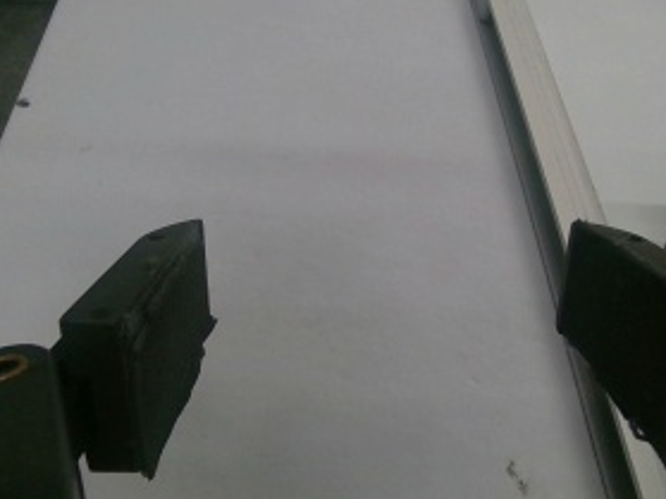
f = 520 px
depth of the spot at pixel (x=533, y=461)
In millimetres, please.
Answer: 133
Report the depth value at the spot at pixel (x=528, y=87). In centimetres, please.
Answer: 18.5
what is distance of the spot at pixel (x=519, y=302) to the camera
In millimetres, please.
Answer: 156
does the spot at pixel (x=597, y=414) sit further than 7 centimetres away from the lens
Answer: yes
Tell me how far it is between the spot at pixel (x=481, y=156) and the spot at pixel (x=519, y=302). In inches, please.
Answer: 2.2
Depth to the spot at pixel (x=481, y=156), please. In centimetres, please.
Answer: 18.4
